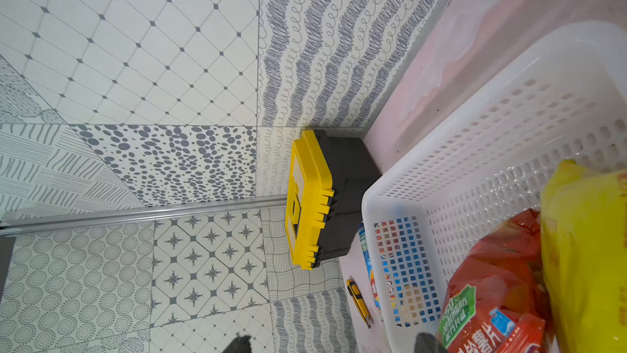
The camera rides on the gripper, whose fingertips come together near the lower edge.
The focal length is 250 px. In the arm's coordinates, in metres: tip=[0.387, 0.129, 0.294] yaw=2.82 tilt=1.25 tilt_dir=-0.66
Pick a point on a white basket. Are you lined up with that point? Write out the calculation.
White basket: at (581, 101)
Where the gripper would land if lowered straight down: (558, 293)
Offset right in the picture ≈ -0.056 m (measured parallel to the ground, though from here the point appears right of the landing spot)
Offset up in the picture ≈ 0.116 m
Picture right, in the arm's axes = (cos(yaw), sin(yaw)) = (cos(2.82), sin(2.82)) = (-0.949, 0.316)
Picture up, in the arm's axes = (-sin(yaw), cos(yaw)) = (-0.316, -0.949)
Move = offset right * picture right + offset up * picture up = -0.056 * (-0.949, 0.316) + 0.116 * (-0.316, -0.949) = (0.016, -0.128) m
Target = tip + move = (0.387, 0.129) + (0.016, -0.128) = (0.403, 0.001) m
Distance to move = sqrt(0.016^2 + (-0.128)^2) = 0.129 m
Lined up (within 0.02 m)? 0.129 >= 0.02, so no
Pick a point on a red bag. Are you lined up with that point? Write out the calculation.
Red bag: at (494, 328)
Where the gripper would land if lowered straight down: (558, 293)
Offset right in the picture ≈ -0.018 m
Offset up in the picture ≈ -0.025 m
Picture right, in the arm's axes = (cos(yaw), sin(yaw)) = (cos(2.82), sin(2.82)) = (-0.949, 0.316)
Picture up, in the arm's axes = (-sin(yaw), cos(yaw)) = (-0.316, -0.949)
Move = offset right * picture right + offset up * picture up = -0.018 * (-0.949, 0.316) + (-0.025) * (-0.316, -0.949) = (0.025, 0.018) m
Target = tip + move = (0.387, 0.129) + (0.025, 0.018) = (0.412, 0.147) m
Distance to move = sqrt(0.025^2 + 0.018^2) = 0.031 m
Lined up (within 0.02 m)? 0.031 >= 0.02, so no
